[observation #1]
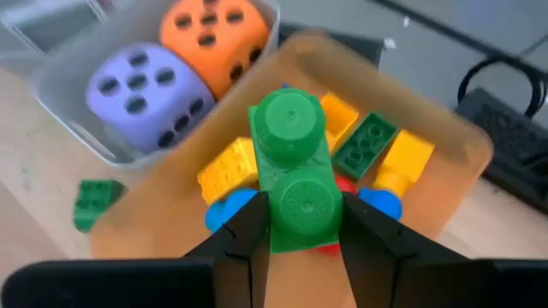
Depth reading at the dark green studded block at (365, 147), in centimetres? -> approximately 25 cm
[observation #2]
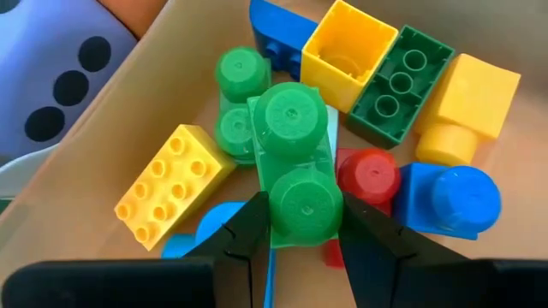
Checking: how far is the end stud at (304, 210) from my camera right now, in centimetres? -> approximately 9 cm
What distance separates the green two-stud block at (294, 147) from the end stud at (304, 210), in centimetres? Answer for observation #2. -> approximately 2 cm
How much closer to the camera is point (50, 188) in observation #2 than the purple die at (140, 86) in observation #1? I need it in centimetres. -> 11 cm
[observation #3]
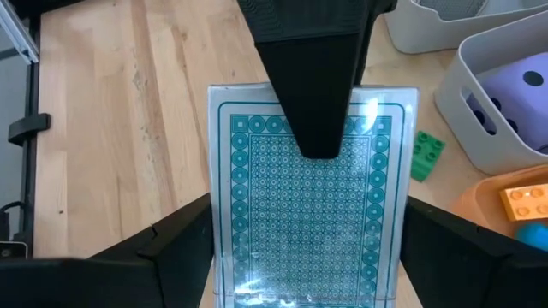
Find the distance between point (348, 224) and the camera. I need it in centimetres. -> approximately 9 cm
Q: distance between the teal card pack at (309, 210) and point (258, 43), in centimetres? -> approximately 5 cm
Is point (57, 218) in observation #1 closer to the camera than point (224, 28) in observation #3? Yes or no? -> yes
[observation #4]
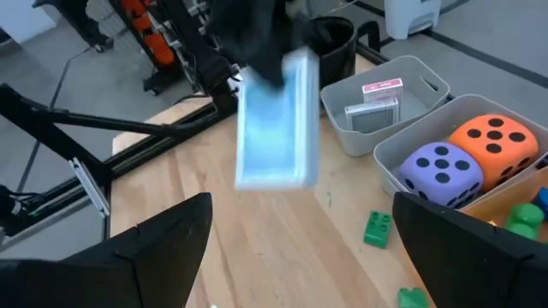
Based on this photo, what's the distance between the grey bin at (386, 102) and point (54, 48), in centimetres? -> approximately 571 cm
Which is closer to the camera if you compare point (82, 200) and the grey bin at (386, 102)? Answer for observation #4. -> the grey bin at (386, 102)
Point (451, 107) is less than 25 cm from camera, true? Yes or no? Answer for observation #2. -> yes
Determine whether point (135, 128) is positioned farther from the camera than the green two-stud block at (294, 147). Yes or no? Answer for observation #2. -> yes
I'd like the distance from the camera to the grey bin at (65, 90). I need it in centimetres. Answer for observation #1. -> approximately 25 cm
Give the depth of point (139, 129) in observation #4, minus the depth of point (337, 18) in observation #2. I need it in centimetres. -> 52 cm
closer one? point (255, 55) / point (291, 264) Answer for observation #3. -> point (291, 264)
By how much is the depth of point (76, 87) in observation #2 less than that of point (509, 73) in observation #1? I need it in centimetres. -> 106 cm
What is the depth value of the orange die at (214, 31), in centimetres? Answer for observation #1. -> approximately 23 cm
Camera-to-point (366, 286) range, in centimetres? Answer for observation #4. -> approximately 38 cm
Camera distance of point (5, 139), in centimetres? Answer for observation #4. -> approximately 301 cm
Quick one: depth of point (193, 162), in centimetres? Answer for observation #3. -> approximately 35 cm
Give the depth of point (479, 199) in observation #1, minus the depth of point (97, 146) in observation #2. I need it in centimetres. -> 12 cm
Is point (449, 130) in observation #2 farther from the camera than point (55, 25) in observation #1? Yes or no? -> no
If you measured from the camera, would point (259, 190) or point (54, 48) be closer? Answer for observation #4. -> point (259, 190)
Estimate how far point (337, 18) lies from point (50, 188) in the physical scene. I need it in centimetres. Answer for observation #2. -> approximately 14 cm
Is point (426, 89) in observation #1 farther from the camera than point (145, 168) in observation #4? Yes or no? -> yes
